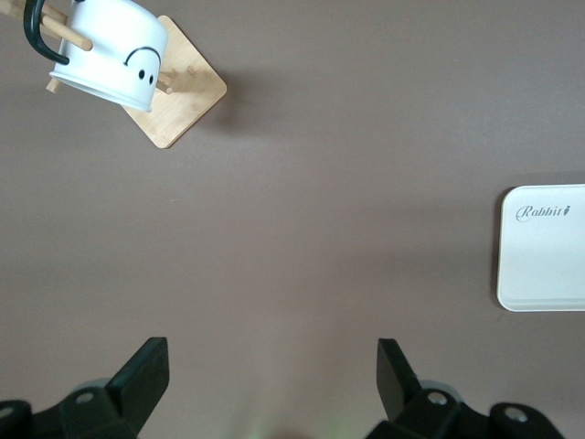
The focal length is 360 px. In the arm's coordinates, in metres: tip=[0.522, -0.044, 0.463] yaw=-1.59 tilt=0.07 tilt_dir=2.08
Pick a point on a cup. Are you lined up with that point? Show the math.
Cup: pixel (119, 70)
Where the gripper would land: (307, 225)
Gap right in the image ≈ -0.161 m
Gap up in the image ≈ 0.184 m
Image right, in the arm's axes = (cos(yaw), sin(yaw)) = (cos(-1.59), sin(-1.59)) = (-0.019, -1.000)
Image up, in the arm's axes = (-sin(yaw), cos(yaw)) = (1.000, -0.019)
Move = gap right · image right + gap up · image up = -0.161 · (-0.019, -1.000) + 0.184 · (1.000, -0.019) = (0.187, 0.158) m
New position = tip + move = (0.522, -0.044) + (0.187, 0.158) = (0.709, 0.114) m
Distance to move = √(0.187² + 0.158²) = 0.245 m
Lined up (within 0.02 m)? 0.245 ≥ 0.02, so no
